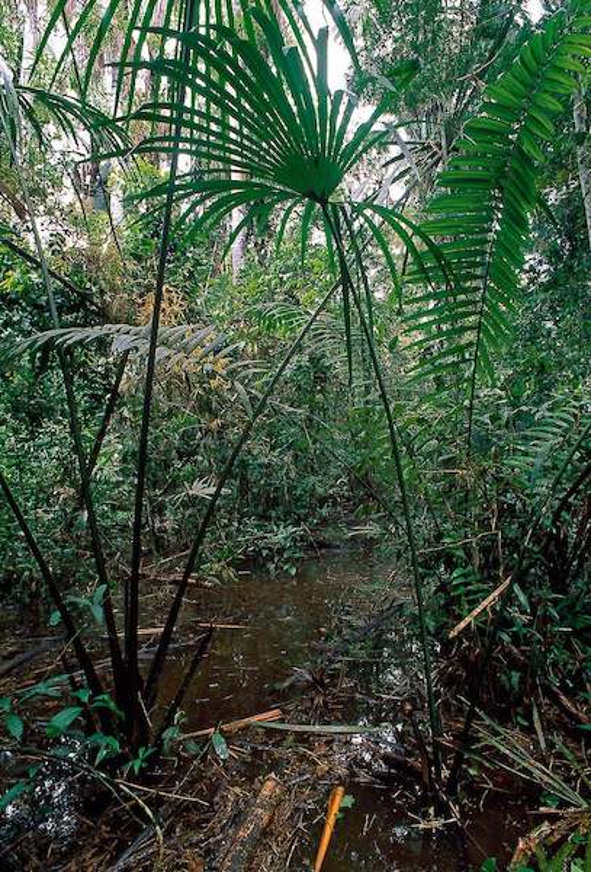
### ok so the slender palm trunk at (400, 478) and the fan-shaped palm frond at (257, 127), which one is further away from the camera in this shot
The slender palm trunk

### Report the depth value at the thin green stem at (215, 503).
3.16 m

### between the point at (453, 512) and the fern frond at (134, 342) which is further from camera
The point at (453, 512)

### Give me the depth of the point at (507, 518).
3.45 m

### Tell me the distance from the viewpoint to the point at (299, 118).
2.20 m

